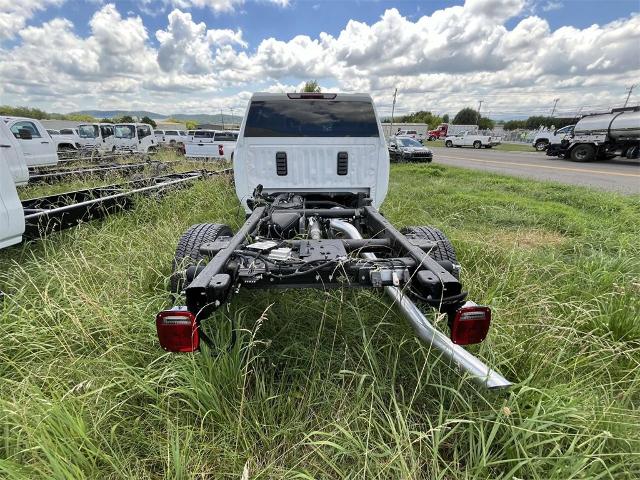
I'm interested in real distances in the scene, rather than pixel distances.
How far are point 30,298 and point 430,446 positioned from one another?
9.82ft

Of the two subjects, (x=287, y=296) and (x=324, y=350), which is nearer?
(x=324, y=350)

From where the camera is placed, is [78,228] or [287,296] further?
[78,228]

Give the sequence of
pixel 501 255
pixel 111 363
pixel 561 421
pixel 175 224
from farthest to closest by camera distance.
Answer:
pixel 175 224 → pixel 501 255 → pixel 111 363 → pixel 561 421

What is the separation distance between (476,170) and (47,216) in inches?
581

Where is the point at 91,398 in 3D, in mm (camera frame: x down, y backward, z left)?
(823, -1773, 1186)

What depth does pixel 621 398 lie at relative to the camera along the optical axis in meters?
1.94

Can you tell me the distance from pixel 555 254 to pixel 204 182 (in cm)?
652

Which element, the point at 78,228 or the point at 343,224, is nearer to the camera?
the point at 343,224

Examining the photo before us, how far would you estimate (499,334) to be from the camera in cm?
223

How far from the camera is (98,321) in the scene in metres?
2.37

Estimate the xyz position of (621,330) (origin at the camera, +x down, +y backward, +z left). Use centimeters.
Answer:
(63, -239, -211)

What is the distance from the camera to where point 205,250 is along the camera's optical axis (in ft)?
7.03

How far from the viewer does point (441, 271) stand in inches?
66.9

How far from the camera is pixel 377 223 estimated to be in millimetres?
2859

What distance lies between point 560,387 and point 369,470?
1167 millimetres

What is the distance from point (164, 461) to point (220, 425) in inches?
10.5

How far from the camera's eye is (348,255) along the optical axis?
81.8 inches

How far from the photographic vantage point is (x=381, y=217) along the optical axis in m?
2.94

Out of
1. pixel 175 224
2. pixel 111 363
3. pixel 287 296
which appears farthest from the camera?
pixel 175 224

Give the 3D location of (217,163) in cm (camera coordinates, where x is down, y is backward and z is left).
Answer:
(-312, -1395, 419)

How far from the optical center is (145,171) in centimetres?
1012

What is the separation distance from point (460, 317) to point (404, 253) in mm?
677
